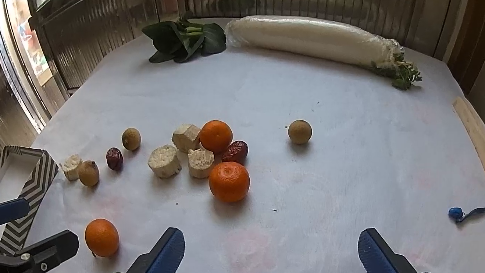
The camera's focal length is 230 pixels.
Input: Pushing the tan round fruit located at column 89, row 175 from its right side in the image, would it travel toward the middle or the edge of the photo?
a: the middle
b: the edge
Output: b
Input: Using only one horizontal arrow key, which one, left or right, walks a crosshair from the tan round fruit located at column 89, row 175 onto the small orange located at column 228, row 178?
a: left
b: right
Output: b
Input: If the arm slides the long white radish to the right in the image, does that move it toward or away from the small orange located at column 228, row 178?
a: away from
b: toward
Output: a
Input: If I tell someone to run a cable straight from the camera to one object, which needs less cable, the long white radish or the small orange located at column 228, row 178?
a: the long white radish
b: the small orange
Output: b
